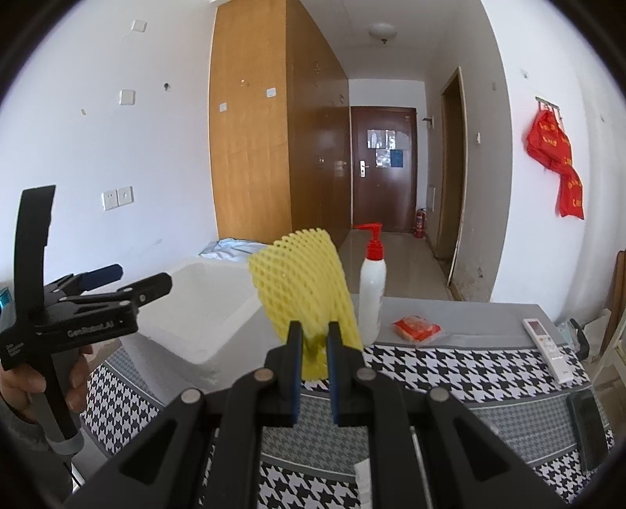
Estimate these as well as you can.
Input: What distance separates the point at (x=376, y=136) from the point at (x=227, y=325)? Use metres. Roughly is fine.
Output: 3.77 m or so.
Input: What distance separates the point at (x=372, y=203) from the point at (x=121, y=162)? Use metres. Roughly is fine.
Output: 3.42 m or so.
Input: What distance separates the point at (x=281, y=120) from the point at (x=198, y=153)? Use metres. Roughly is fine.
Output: 0.58 m or so.
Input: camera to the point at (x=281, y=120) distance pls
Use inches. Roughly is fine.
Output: Somewhere near 47 in.
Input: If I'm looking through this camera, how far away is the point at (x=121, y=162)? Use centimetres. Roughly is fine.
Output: Close to 79 cm.
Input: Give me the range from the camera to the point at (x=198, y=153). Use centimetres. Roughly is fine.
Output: It's about 130 cm away.
